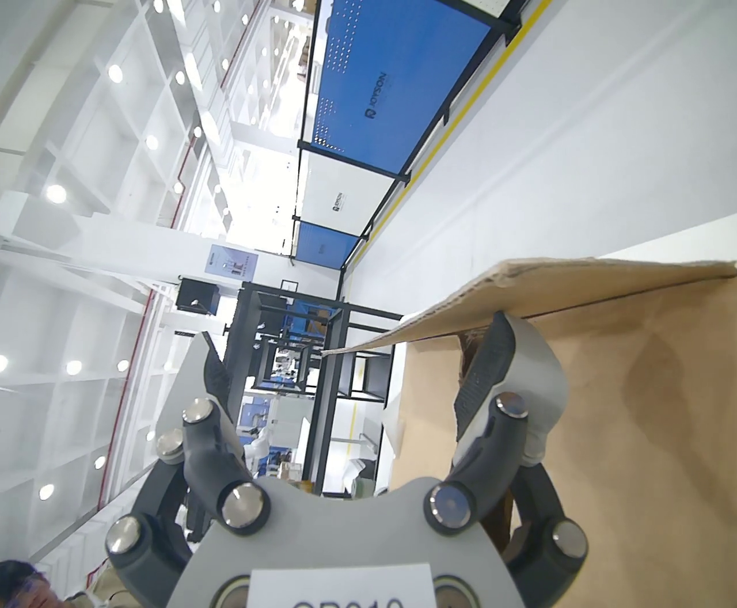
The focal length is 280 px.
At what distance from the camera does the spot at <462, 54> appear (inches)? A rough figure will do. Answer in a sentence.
Relative to the camera, the spot at <462, 54> sits at a depth of 66 inches.

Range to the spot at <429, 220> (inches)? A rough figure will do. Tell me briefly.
The depth of the spot at <429, 220> is 86 inches.

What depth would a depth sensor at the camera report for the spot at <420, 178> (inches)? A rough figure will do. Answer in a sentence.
The z-distance from the camera to the spot at <420, 178> is 99 inches.

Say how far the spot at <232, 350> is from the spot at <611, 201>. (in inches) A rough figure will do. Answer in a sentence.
Going straight from the spot at <232, 350> to the spot at <611, 201> covers 52 inches.

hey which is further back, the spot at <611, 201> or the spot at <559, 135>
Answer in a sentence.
Seen from the camera, of the spot at <611, 201> and the spot at <559, 135> the further one is the spot at <559, 135>.

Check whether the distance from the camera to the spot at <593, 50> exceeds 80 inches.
Nope

